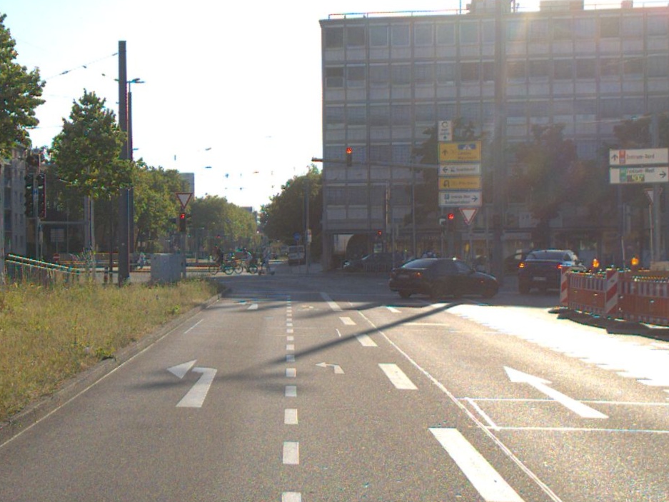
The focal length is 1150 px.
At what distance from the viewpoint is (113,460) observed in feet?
27.4

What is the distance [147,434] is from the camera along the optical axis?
962 cm

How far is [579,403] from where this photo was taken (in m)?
12.3

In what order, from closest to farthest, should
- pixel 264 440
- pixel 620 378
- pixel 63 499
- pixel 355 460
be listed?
pixel 63 499 < pixel 355 460 < pixel 264 440 < pixel 620 378

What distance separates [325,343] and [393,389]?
6.55 m

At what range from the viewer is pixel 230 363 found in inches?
624

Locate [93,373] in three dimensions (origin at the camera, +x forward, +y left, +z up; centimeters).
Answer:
(1311, 277, -135)

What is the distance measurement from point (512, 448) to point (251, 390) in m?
4.08

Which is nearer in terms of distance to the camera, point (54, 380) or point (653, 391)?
point (54, 380)

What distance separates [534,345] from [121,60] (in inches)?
906

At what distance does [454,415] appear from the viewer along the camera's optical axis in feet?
36.4

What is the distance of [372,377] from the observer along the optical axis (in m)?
14.5

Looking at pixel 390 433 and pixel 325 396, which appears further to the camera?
pixel 325 396

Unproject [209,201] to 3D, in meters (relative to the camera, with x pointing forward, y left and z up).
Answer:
(50.67, 5.52, 2.11)

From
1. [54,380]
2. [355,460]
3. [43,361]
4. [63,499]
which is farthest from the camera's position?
[43,361]

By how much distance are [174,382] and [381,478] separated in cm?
595

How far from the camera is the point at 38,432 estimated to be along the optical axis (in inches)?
375

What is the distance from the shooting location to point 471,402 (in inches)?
482

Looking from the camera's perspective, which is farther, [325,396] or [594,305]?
[594,305]

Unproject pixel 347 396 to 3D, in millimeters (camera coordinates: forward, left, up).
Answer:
(12453, -135, -1489)

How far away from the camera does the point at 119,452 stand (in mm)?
8696

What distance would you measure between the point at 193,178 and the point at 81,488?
43.9 m

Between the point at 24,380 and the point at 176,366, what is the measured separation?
15.3 ft
